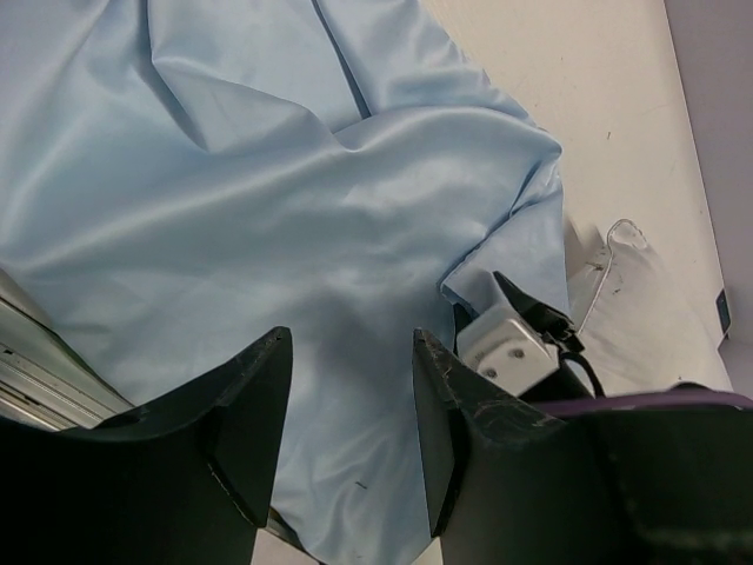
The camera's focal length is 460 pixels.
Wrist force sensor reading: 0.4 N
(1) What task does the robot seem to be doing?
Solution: Handling or folding a cloth
(2) would 400 mm of forward travel leave the gripper short of the spot near (294, 188)
Write 1 for yes and 0 for no.
Solution: 0
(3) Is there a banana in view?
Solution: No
(4) Side offset from my fingertips to the spot near (294, 188)? Roughly is fine. Tell me briefly.
Solution: Something like 52 mm left.
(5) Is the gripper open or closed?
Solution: Open
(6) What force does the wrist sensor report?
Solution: 0.4 N
